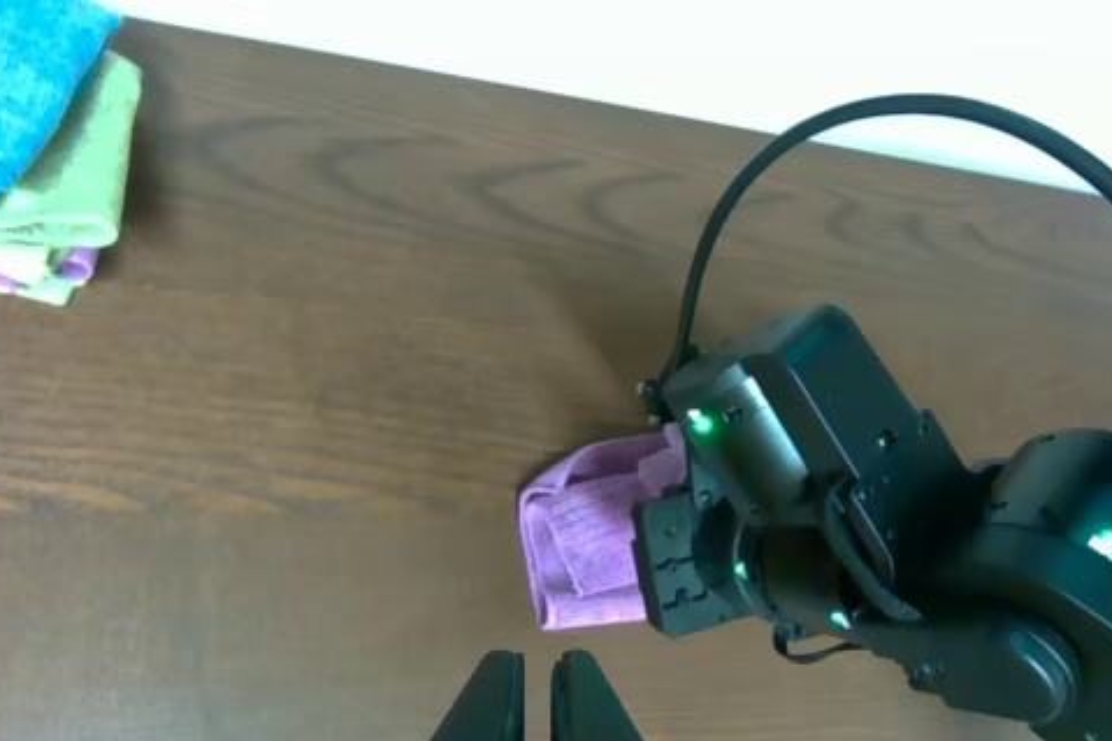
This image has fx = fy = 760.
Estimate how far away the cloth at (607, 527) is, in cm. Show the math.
Actual size ≈ 11.9 cm
Edges: (594, 445), (623, 622)
Apparent size = √((623 - 594)² + (622 - 445)²) = 179 px
Distance from the camera = focal length × actual size / apparent size = 760 × 11.9 / 179 = 50.5 cm
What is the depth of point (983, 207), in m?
0.769
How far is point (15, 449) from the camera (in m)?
0.420
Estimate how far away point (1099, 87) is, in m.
0.694
